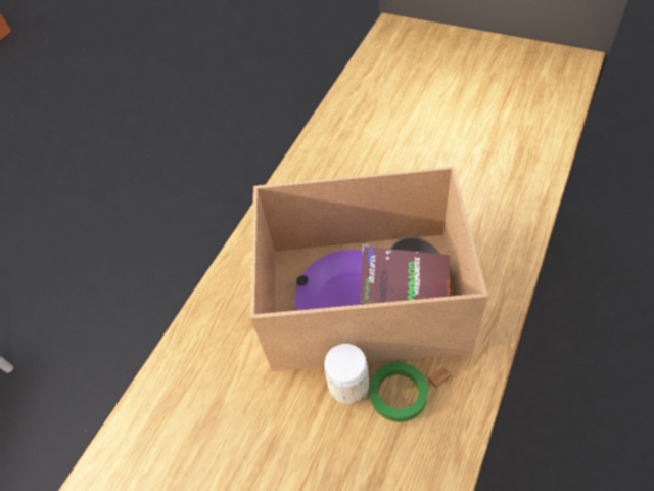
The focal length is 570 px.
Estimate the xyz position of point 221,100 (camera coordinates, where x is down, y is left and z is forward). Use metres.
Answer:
(-0.686, 0.502, 2.700)

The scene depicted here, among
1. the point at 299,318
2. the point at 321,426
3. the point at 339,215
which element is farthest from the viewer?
the point at 339,215

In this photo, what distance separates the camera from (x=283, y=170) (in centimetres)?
146.3

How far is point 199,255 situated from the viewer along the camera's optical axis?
2.172 meters

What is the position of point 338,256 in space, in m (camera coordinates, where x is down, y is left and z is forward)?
(0.024, -0.026, 1.267)

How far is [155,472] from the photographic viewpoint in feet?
3.422

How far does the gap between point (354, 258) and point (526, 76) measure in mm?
781

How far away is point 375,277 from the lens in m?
1.108

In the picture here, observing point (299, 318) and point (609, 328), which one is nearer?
point (299, 318)

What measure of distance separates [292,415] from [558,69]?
120.3 centimetres

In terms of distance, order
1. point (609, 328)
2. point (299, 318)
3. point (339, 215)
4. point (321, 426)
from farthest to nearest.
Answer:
point (609, 328) > point (339, 215) > point (321, 426) > point (299, 318)

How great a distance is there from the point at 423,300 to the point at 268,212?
1.340ft

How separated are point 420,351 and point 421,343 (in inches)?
1.39

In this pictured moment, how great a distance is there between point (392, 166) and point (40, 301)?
1463mm

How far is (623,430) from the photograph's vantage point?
1.659m

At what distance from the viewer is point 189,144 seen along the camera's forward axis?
8.334 feet

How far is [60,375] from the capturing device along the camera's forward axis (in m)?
1.925

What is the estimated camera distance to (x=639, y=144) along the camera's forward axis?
2302 millimetres

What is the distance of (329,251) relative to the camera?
1296mm

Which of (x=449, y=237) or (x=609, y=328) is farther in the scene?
(x=609, y=328)

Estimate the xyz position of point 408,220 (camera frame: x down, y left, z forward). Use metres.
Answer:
(-0.055, -0.178, 1.245)

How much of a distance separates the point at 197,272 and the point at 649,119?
1.954 meters
